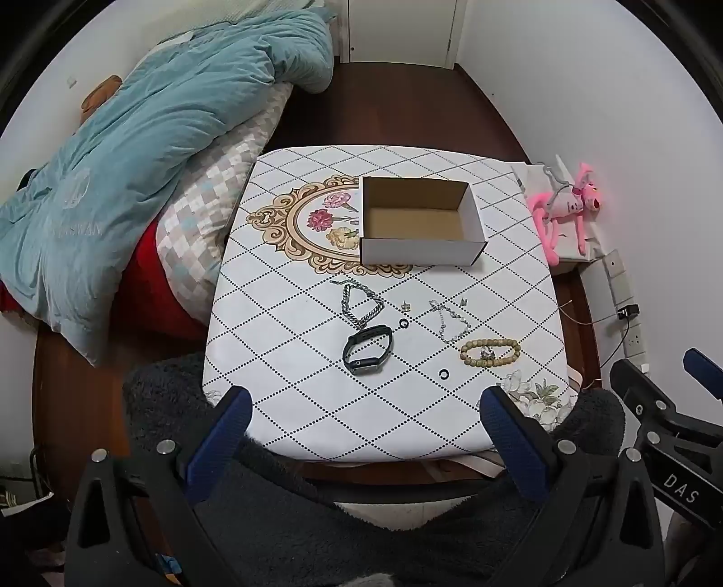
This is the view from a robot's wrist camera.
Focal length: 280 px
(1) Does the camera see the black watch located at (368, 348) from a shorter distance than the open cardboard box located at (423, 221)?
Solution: yes
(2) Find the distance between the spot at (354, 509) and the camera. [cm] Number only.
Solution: 31.0
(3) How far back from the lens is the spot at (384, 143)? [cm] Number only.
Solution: 116.9
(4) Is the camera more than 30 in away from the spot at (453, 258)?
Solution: no
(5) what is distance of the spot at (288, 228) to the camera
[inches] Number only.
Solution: 17.5
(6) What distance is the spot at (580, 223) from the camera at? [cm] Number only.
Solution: 72.3
